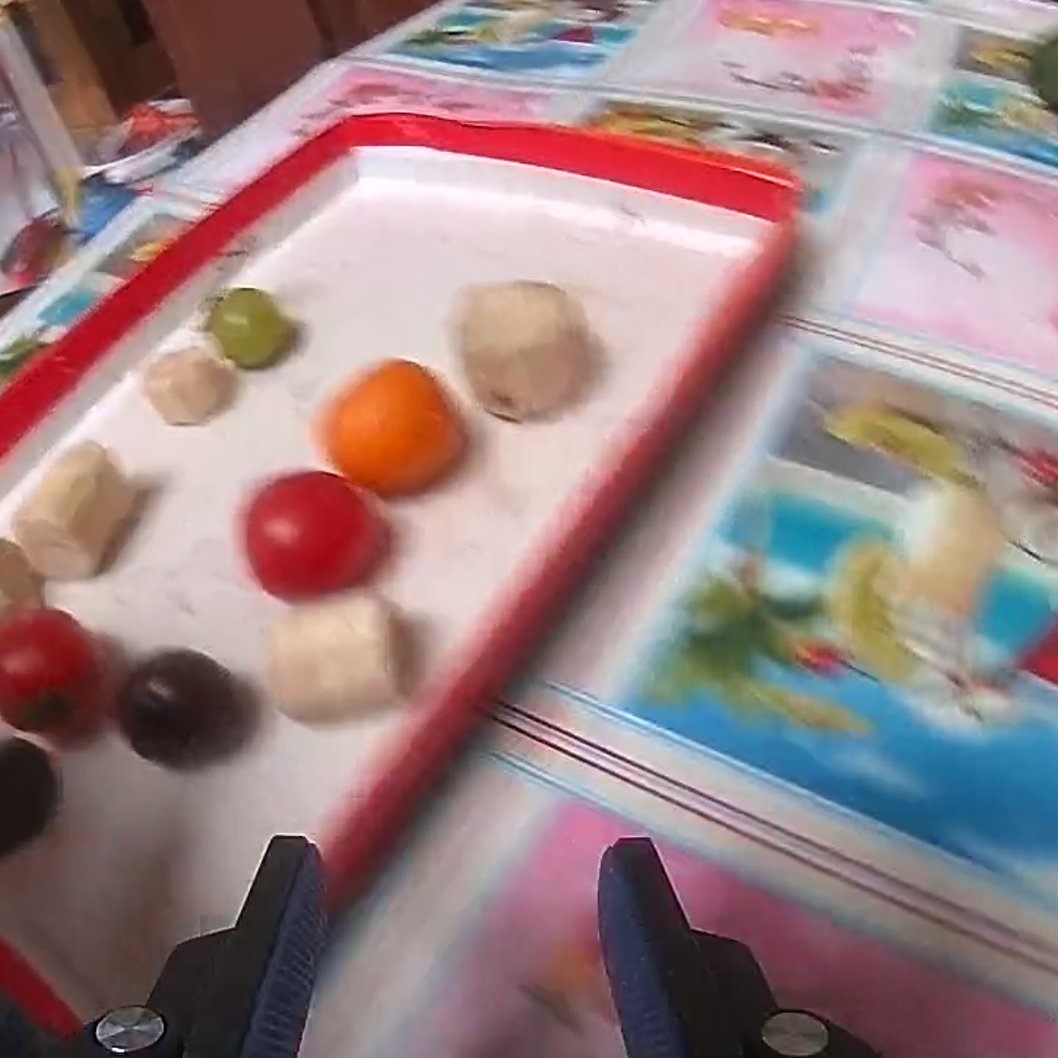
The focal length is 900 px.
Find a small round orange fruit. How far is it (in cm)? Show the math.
Pixel: (387, 433)
Endpoints: (354, 380), (430, 484)
Apparent span = √((430 - 354)² + (484 - 380)²) = 129 px
Real span ≈ 3.2 cm
Distance from the camera = focal length · real span / apparent span = 900 · 3.2 / 129 = 22.3 cm
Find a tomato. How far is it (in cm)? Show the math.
Pixel: (314, 539)
Endpoints: (245, 555), (376, 511)
Apparent span = √((376 - 245)² + (555 - 511)²) = 138 px
Real span ≈ 3.1 cm
Distance from the camera = focal length · real span / apparent span = 900 · 3.1 / 138 = 20.2 cm
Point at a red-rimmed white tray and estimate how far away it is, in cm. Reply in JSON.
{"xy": [380, 215], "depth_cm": 32.0}
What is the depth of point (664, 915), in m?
0.099
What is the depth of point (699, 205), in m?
0.262
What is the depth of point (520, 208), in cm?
30.0
